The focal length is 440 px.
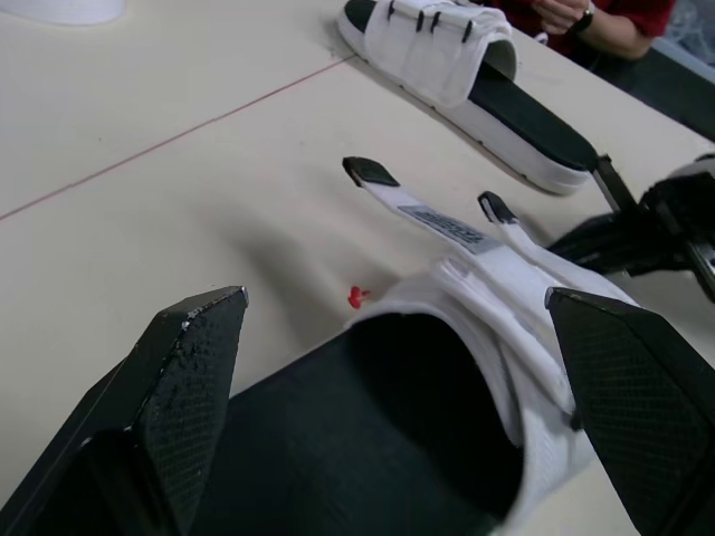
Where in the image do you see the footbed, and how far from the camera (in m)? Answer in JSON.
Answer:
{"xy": [370, 448], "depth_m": 0.143}

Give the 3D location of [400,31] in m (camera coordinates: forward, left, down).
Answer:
(0.345, -0.032, -0.187)

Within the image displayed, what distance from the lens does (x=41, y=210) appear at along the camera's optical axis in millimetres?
173

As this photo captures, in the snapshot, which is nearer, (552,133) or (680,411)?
(680,411)

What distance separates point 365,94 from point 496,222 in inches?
7.52

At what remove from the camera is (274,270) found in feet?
0.643

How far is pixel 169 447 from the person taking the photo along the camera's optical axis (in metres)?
0.063

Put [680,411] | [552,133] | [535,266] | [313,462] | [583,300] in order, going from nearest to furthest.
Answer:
[680,411], [583,300], [313,462], [535,266], [552,133]

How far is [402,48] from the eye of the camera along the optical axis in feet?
1.141

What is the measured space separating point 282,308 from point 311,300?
0.014 metres

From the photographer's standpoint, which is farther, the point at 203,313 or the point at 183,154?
the point at 183,154

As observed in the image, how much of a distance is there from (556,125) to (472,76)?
0.284ft

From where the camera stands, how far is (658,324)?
7.3cm

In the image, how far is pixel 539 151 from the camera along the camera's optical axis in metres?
0.328

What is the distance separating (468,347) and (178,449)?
10.5cm

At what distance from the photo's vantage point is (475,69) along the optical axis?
332mm

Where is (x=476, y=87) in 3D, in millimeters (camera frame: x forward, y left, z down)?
(351, -94, -145)

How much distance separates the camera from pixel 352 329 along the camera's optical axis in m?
0.168
